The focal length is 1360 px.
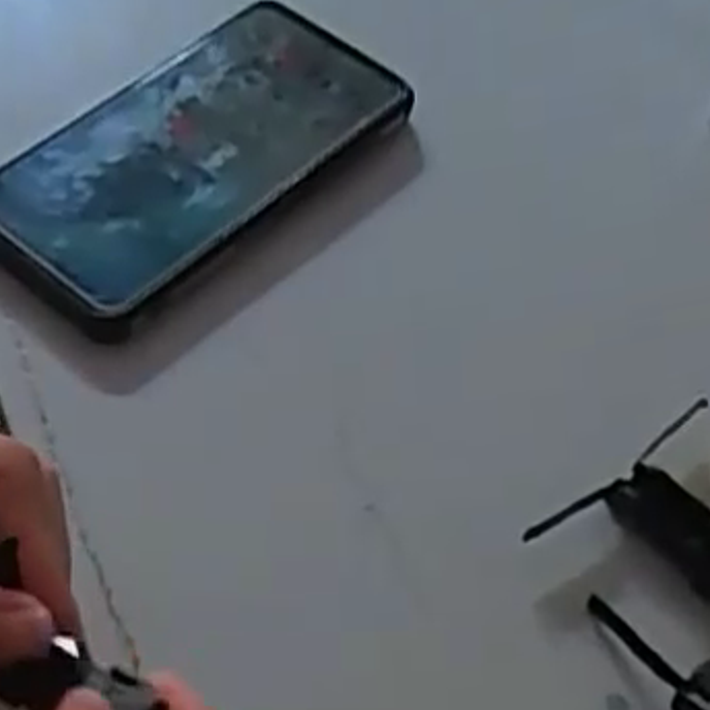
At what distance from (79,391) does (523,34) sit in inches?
21.27

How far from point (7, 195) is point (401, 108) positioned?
15.2cm

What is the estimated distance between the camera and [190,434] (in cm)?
42.7

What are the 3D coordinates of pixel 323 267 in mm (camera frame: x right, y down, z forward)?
(-12, -31, 480)

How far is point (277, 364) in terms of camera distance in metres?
0.46

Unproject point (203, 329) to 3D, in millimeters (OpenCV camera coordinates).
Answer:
(-50, -9, 445)

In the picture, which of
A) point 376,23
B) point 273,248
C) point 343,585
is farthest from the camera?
point 376,23

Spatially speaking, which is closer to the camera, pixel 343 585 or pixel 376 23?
pixel 343 585

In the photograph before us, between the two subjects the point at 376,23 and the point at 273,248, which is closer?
the point at 273,248

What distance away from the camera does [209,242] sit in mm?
460

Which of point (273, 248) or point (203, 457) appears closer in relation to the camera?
point (203, 457)

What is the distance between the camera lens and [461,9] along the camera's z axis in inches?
33.68

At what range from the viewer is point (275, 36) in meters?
0.53

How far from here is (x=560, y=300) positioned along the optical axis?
0.53 meters

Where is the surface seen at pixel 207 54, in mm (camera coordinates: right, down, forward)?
(-55, -112, 502)

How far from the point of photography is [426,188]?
0.53 meters

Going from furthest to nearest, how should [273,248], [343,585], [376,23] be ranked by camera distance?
1. [376,23]
2. [273,248]
3. [343,585]

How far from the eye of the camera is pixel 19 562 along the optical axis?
1.023 feet

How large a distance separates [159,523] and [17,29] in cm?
23.8

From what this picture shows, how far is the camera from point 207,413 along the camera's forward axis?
1.419 ft

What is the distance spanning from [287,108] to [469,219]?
0.09 meters

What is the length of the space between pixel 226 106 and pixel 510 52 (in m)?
0.45

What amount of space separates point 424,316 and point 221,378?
0.09 meters
